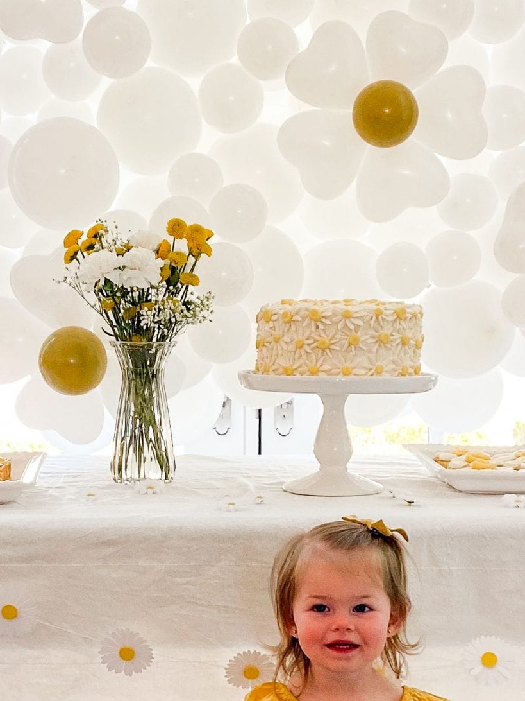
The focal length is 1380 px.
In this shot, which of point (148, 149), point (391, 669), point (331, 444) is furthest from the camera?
point (148, 149)

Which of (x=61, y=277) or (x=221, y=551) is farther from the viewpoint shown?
(x=61, y=277)

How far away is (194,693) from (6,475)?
440 millimetres

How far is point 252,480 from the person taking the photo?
220 cm

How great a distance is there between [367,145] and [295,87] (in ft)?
0.52

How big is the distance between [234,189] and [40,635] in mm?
884

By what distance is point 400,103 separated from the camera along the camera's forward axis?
2.34 m

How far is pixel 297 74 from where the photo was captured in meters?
2.37

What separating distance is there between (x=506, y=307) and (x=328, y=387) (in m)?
0.64

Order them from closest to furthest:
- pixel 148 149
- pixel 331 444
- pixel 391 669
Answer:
pixel 391 669, pixel 331 444, pixel 148 149

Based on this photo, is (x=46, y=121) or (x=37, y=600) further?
(x=46, y=121)

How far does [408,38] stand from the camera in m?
2.36

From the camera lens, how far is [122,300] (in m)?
2.15

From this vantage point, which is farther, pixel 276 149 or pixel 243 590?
pixel 276 149

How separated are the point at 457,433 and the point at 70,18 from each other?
1168 mm

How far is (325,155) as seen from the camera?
239 cm

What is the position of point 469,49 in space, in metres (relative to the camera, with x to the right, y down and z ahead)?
(0.37, -0.54, 2.51)

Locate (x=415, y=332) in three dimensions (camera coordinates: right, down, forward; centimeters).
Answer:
(23, -3, 203)

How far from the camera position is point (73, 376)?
2294 millimetres

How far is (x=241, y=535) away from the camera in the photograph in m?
1.88

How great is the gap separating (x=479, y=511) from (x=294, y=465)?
47cm

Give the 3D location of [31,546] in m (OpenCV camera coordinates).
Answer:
(-0.31, 0.27, 1.87)

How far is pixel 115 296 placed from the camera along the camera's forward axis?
2141mm
